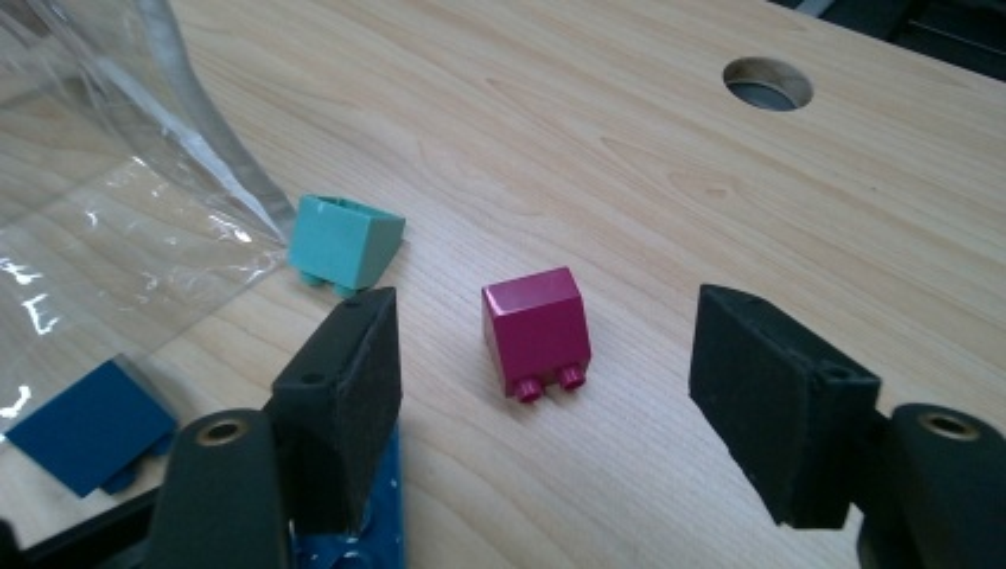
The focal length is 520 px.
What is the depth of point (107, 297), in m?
0.207
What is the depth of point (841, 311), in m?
0.208
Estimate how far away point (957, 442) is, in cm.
6.2
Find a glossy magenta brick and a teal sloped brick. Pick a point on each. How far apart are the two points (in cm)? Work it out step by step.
Glossy magenta brick: pixel (539, 328), depth ≈ 17.2 cm
Teal sloped brick: pixel (345, 245), depth ≈ 19.5 cm
Difference across the image ≈ 7.8 cm
Depth difference = 19.5 - 17.2 = 2.3 cm
Straight-line distance = sqrt(difference across the image^2 + depth difference^2) = sqrt(7.8^2 + 2.3^2) = 8.1 cm
